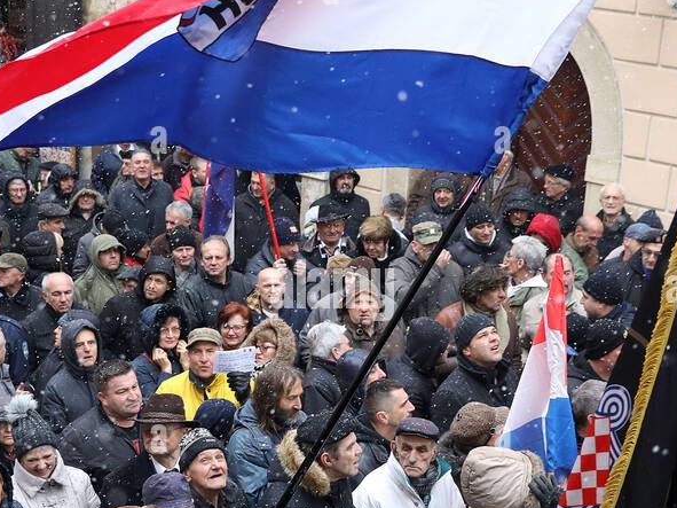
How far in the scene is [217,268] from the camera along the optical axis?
8604mm

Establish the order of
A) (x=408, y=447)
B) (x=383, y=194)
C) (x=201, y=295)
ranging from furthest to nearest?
(x=383, y=194)
(x=201, y=295)
(x=408, y=447)

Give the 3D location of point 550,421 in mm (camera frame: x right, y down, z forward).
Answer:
(987, 779, 5981)

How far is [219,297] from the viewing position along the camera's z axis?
867 cm

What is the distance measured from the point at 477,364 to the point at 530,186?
683 centimetres

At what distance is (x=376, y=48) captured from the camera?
4102 mm

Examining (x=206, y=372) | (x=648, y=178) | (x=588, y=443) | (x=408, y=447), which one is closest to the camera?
(x=588, y=443)

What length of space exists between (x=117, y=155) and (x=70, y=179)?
1.25m

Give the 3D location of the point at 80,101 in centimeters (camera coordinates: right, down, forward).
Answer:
(-78, -46, 397)

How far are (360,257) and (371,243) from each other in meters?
0.13

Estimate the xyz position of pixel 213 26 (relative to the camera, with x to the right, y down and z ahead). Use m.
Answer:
(-0.39, -0.70, 4.06)

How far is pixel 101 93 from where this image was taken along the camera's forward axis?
400cm

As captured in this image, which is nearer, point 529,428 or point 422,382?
point 529,428

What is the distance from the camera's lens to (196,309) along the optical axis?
28.0ft

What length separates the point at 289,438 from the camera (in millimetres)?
5733

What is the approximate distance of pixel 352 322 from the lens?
25.4 ft

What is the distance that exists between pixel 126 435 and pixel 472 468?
2.04 meters

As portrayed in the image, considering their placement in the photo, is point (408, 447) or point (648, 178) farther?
point (648, 178)

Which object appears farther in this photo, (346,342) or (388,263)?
(388,263)

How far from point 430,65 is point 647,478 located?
166 cm

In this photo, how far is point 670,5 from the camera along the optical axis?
37.4 ft

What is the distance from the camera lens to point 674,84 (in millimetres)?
11505

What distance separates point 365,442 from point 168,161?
717 centimetres
